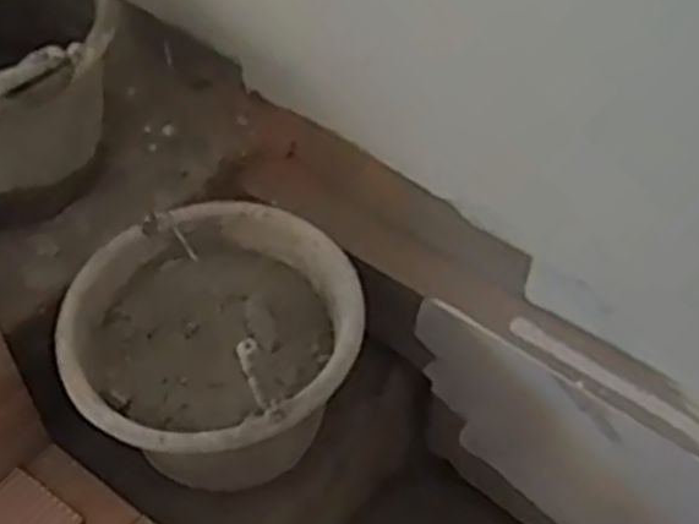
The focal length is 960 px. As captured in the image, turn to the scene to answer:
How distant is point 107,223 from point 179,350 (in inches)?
6.66

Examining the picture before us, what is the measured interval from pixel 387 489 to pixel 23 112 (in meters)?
0.64

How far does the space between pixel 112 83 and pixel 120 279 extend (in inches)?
12.00

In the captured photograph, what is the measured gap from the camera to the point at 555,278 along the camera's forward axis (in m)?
0.95

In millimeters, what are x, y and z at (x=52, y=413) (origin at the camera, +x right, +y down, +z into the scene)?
(-312, 158, 997)

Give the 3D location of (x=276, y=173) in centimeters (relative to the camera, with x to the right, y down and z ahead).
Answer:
(-8.6, -10.4, 113.9)

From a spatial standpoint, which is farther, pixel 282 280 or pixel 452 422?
pixel 452 422

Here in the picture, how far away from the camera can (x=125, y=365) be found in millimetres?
944

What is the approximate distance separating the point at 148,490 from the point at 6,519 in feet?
0.47

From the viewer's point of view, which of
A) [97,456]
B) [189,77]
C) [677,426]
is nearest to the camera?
[677,426]

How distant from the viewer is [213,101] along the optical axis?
3.765ft

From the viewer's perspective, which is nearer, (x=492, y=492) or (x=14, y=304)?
(x=14, y=304)

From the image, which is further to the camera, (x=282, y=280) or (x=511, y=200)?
(x=282, y=280)

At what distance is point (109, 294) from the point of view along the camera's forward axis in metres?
0.97

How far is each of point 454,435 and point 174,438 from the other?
445 mm

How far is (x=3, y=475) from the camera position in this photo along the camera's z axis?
96.8cm

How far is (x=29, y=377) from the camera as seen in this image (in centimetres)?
97.9

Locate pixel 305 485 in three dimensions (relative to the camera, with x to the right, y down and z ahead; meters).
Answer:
(-0.048, 0.244, 1.036)

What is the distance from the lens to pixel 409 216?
1.04m

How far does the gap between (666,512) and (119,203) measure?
0.66 metres

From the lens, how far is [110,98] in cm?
117.7

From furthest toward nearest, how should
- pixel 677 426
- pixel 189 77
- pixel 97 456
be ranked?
pixel 189 77 → pixel 97 456 → pixel 677 426

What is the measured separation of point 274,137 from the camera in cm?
112.0
